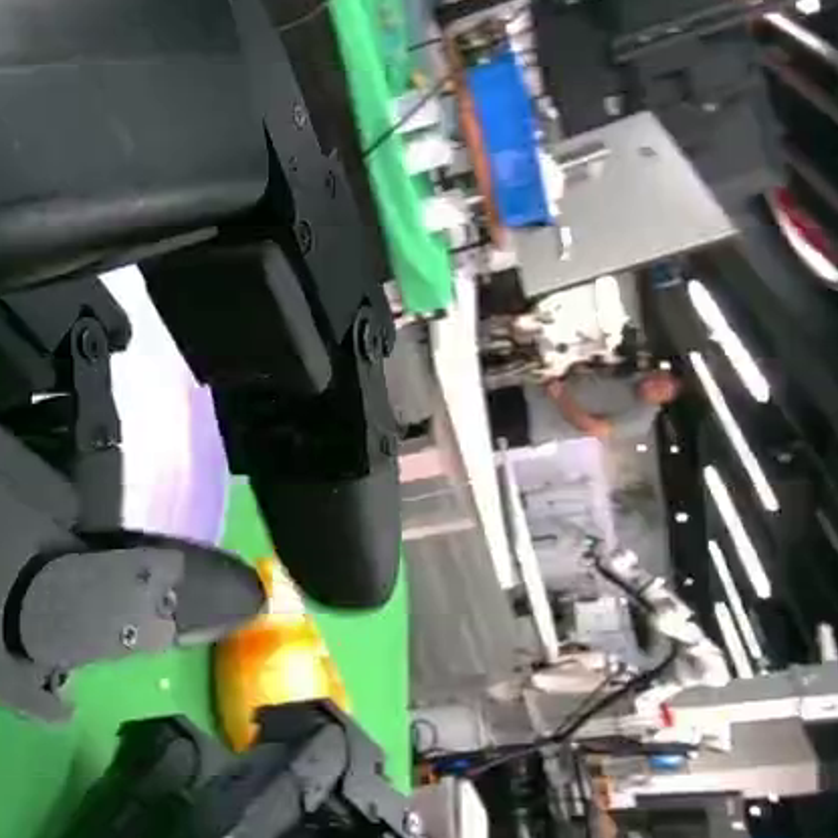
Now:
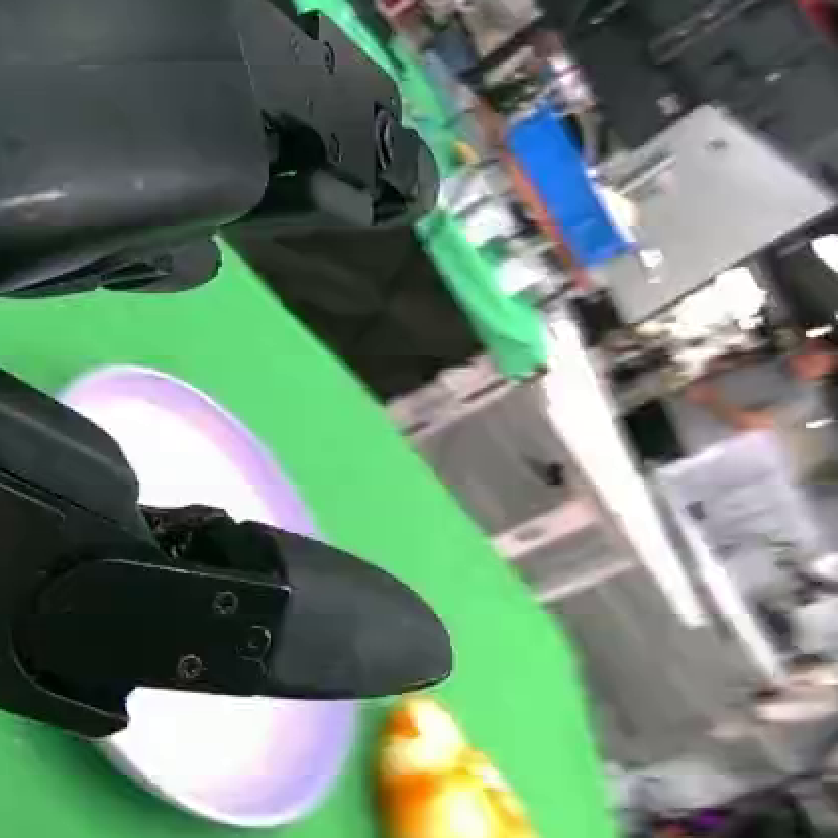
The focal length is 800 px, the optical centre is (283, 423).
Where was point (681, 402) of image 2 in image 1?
[537, 395]
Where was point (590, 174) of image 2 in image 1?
[535, 135]
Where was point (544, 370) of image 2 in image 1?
[442, 314]
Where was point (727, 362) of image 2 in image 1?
[589, 368]
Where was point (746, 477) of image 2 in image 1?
[571, 478]
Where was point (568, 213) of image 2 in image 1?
[504, 169]
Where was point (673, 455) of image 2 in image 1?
[519, 441]
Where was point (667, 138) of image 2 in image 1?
[605, 133]
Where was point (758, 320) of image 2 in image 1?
[620, 339]
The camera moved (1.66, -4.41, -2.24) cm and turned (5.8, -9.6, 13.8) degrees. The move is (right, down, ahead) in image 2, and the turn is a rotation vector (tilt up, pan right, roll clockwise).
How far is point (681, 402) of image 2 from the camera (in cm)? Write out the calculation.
Match in image 1: (537, 395)
Lens distortion: small
Without the rotation = (537, 395) rotated by (-5.8, 9.6, -13.8) degrees = (687, 396)
Disparity in x = 687 − 681 = 6 px, too small to triangulate
Estimated depth ≈ 450.4 cm
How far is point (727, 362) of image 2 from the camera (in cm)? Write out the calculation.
Match in image 1: (589, 368)
Lens distortion: small
Without the rotation = (589, 368) rotated by (-5.8, 9.6, -13.8) degrees = (736, 354)
Disparity in x = 736 − 727 = 9 px, too small to triangulate
Estimated depth ≈ 441.4 cm
